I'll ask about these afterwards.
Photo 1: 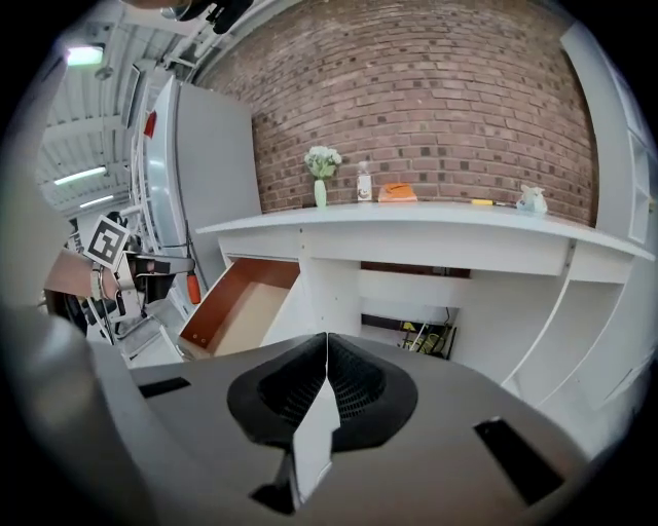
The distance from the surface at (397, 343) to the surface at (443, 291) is 40.1 centimetres.
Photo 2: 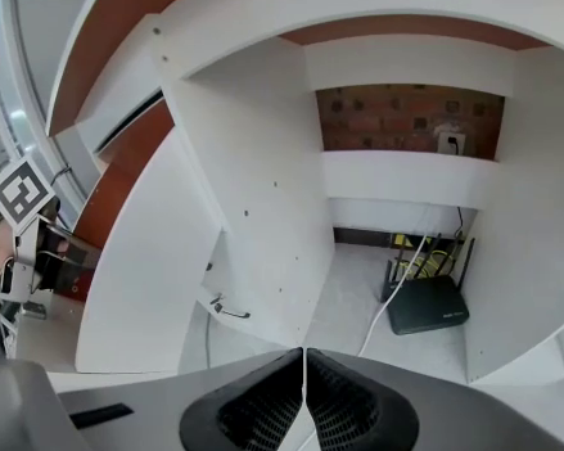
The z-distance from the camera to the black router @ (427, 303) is 45.3 centimetres.
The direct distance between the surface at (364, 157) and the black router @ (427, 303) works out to 47.1 centimetres.
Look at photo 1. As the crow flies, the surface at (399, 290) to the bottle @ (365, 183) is 49.6 centimetres.
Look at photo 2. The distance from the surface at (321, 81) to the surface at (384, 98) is 21.8 centimetres.
